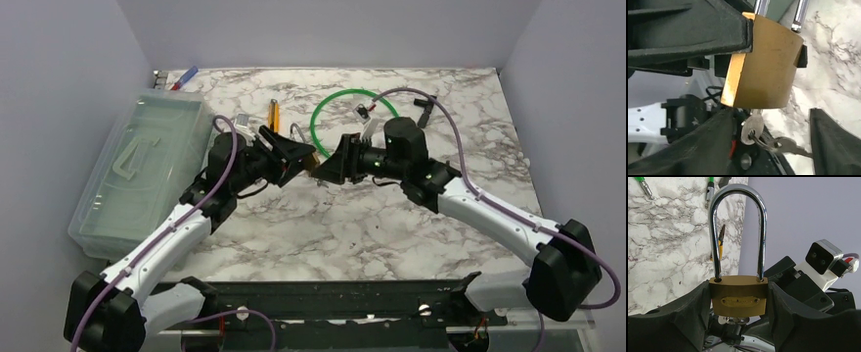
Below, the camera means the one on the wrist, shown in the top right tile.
camera distance difference point (682,66) vs the brass padlock at (764,69): 6 centimeters.
depth to point (754,34): 12 centimeters.
closer to camera (point (853,70) vs point (783,56)): Point (783,56).
depth reading for point (847,47): 37 centimeters.
Distance (the brass padlock at (764,69), point (682,66)): 8 centimeters.
point (783,56)–point (853,70) distance: 26 centimeters.
